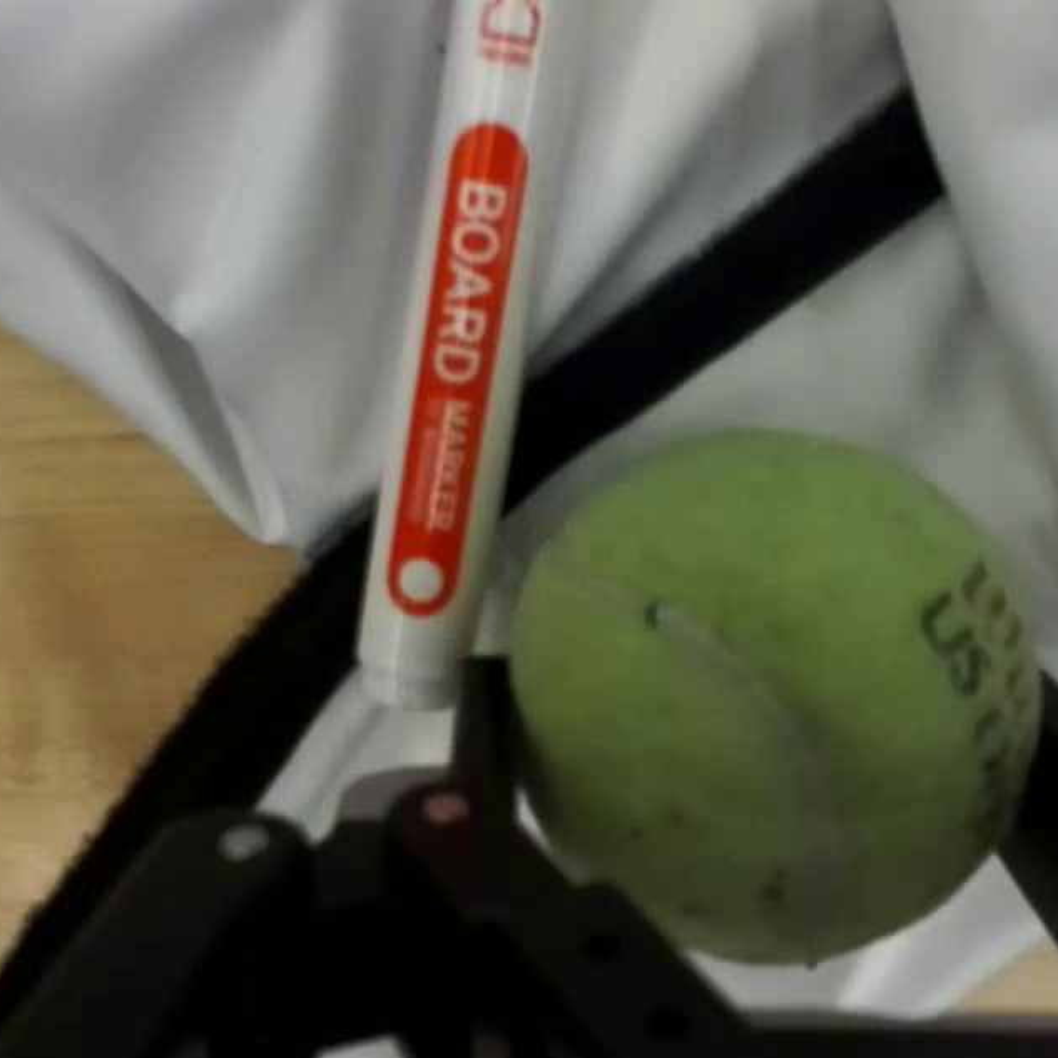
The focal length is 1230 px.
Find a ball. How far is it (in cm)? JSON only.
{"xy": [776, 659], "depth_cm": 12.3}
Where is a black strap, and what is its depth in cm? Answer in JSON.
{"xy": [737, 289], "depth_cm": 15.4}
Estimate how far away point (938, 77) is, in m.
0.133
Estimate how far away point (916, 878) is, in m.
0.131
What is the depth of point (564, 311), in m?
0.155
